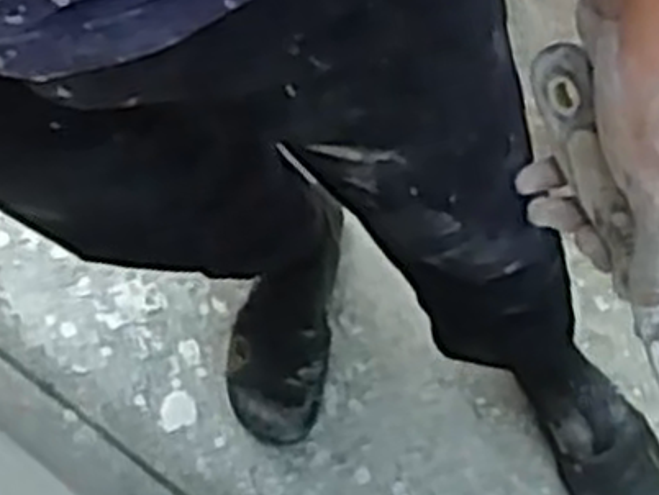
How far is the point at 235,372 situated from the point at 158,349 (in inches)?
3.87

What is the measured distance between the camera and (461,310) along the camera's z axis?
3.880ft

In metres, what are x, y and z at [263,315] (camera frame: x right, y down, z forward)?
(-0.073, 0.075, 1.345)

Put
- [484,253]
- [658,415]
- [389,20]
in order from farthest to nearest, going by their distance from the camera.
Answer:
1. [658,415]
2. [484,253]
3. [389,20]

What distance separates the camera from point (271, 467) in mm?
1337

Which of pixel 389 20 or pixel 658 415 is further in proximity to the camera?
pixel 658 415

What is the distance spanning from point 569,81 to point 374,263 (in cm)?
93.1

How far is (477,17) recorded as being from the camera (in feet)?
2.120

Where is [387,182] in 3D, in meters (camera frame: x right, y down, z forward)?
(0.035, -0.039, 0.733)

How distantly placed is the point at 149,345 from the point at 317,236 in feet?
0.767

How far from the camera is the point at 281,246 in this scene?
4.269 feet

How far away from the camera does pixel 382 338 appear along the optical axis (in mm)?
1389

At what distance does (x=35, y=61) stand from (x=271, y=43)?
0.347 feet

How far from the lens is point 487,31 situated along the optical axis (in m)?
0.666

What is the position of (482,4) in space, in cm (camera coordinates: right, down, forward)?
(8.3, -13.1, 65.3)

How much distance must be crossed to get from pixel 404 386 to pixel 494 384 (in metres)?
0.102

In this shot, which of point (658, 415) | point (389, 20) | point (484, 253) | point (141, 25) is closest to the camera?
point (141, 25)

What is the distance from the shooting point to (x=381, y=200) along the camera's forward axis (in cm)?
76.2

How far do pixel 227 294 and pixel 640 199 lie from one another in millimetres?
986

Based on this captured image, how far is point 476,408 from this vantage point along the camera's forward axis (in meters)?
1.360

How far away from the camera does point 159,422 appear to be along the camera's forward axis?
1.360 meters

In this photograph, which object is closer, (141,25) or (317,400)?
(141,25)
